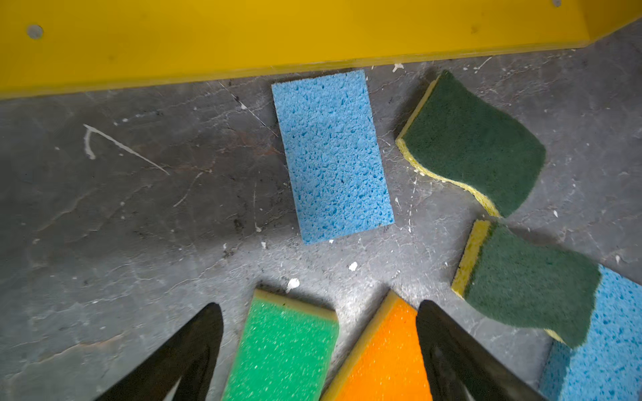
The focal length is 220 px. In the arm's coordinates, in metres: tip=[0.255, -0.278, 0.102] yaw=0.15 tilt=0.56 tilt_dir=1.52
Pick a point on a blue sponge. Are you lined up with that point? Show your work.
Blue sponge: at (324, 113)
Spot straight below the gripper: (305, 266)
Gap right in the picture: about 0.014 m
Gap up in the picture: about 0.113 m
Picture right, in the arm's axes = (cos(yaw), sin(yaw)) = (cos(0.15), sin(0.15)) = (0.989, 0.149)
Picture up, in the arm's axes = (-sin(yaw), cos(yaw)) = (-0.149, 0.989)
Move = gap right * picture right + gap up * picture up = 0.014 * (0.989, 0.149) + 0.113 * (-0.149, 0.989) = (-0.003, 0.114) m
New position = tip + move = (0.255, -0.278) + (-0.003, 0.114) = (0.252, -0.164) m
Distance to move = sqrt((-0.003)^2 + 0.114^2) = 0.114 m
Lined up (within 0.02 m)? 0.114 >= 0.02, so no
